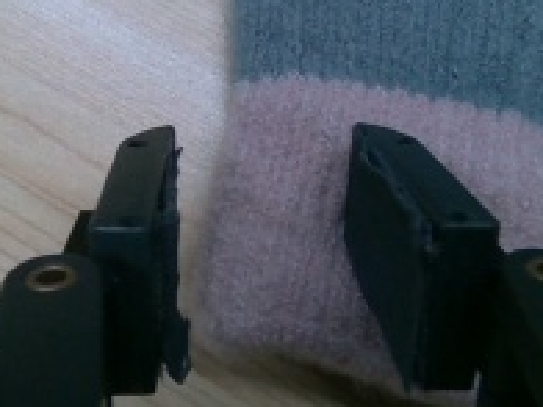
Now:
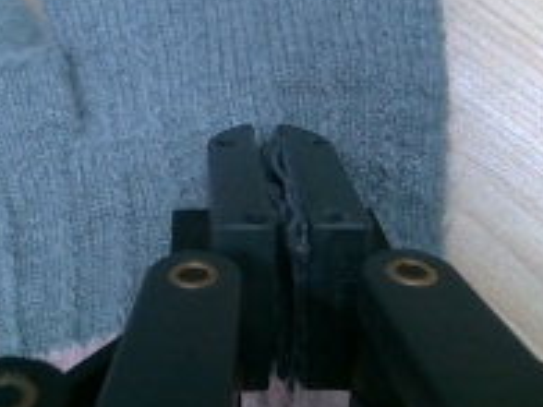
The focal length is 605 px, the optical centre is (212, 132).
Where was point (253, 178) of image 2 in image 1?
on the gripper
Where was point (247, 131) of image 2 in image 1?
moved
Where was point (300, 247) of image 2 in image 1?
on the gripper
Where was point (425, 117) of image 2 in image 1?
moved
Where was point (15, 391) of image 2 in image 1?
on the gripper
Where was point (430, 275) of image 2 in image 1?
on the gripper
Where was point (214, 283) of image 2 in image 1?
on the gripper
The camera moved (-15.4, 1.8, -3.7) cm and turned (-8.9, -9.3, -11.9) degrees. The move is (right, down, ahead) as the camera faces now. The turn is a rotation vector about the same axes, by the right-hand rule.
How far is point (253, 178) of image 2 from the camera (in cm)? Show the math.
Same point in image 1: it moves with the camera, so can't triangulate
Depth by eye ≈ 8.6 cm
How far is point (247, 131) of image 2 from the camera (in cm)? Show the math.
Same point in image 1: it moved, so can't triangulate
Depth by eye ≈ 10.6 cm
